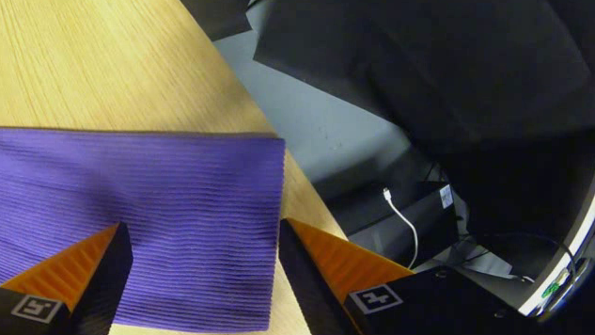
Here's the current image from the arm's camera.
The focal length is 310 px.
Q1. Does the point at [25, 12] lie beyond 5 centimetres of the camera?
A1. yes

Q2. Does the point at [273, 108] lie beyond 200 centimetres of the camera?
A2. no

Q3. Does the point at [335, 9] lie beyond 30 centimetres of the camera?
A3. yes

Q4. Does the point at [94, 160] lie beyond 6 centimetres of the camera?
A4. yes

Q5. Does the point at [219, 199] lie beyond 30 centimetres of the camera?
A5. no

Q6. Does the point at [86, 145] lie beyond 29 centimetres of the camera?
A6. no

